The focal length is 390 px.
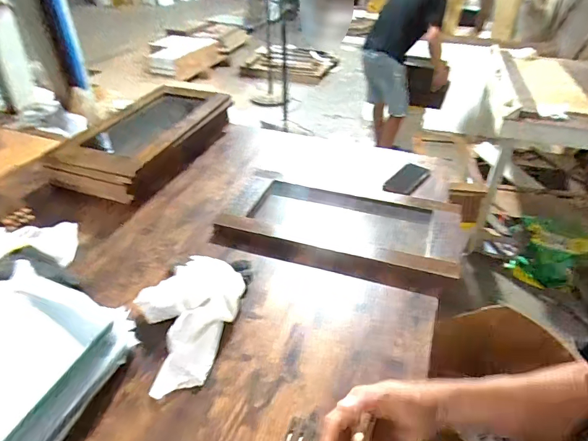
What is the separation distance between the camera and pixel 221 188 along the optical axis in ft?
3.783

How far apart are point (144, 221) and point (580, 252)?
2143 mm

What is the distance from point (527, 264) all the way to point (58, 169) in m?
2.286

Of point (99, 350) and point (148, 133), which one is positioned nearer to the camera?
point (99, 350)

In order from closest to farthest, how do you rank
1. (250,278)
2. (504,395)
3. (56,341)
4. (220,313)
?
1. (504,395)
2. (56,341)
3. (220,313)
4. (250,278)

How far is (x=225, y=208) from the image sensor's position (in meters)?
1.004

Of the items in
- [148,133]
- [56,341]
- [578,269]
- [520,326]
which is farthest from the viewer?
[578,269]

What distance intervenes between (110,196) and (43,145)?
4.956 feet

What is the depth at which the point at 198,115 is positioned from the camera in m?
1.401

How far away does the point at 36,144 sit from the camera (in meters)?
2.229

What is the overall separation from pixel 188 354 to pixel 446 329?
0.978 metres

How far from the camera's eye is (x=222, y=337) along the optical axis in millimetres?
720

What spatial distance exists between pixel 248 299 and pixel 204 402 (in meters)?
0.216

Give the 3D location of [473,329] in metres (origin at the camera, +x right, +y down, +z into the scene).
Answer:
(0.618, 0.374, 1.337)

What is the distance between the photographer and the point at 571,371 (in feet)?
1.317

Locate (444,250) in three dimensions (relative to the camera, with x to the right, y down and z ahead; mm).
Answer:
(341, 69, 885)

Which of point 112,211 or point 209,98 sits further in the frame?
point 209,98

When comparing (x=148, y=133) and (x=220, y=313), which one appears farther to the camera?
(x=148, y=133)

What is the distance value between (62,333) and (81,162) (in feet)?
1.908

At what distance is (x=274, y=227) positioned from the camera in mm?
986

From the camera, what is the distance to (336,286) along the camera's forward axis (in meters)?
0.825

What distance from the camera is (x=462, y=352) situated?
1352 millimetres

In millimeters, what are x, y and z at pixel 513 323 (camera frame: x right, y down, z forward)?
(748, 350, 1322)
